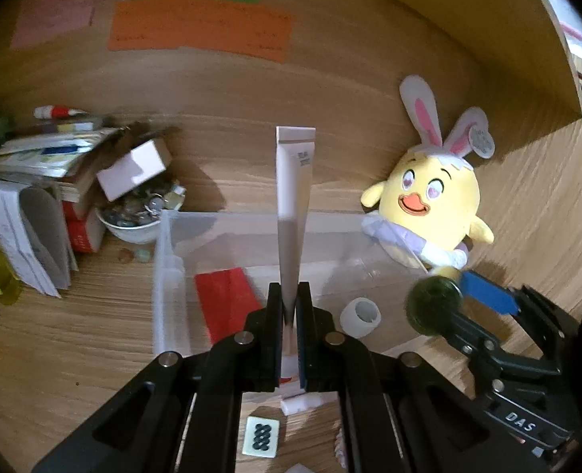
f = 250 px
Q: Work out how far the spot at pixel column 156, row 287 is from the camera's viewpoint.
A: about 14.4 centimeters
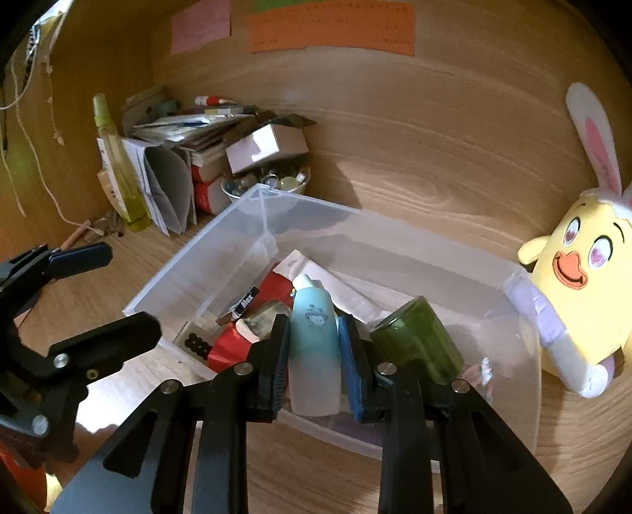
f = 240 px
Q: Work out how far the spot at pixel column 337, row 299 is from the camera's viewpoint.
A: about 21.1 centimeters
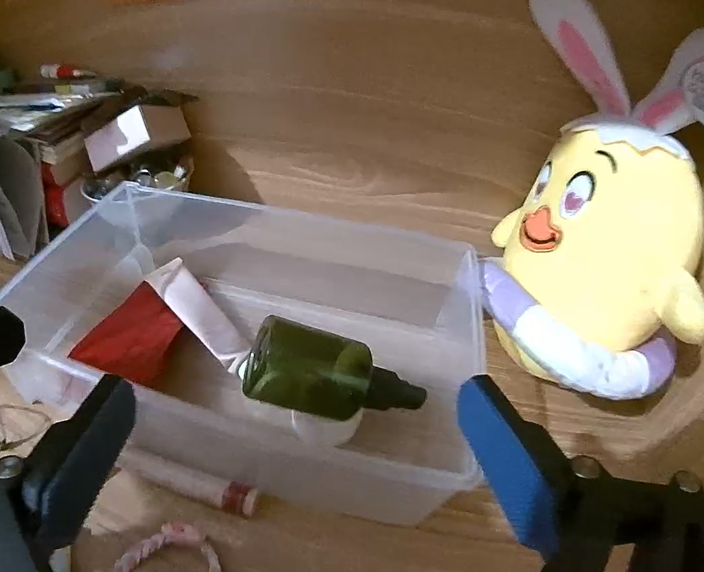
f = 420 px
Q: Work out how far the spot at pixel column 65, row 400 is from the camera's viewpoint.
A: about 18.8 centimeters
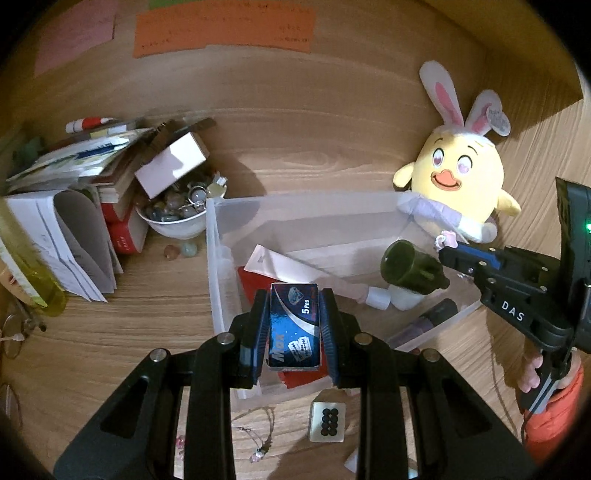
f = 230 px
Q: Work out how far the spot at pixel column 362, row 297 is from the camera's viewpoint.
A: about 20.3 centimeters
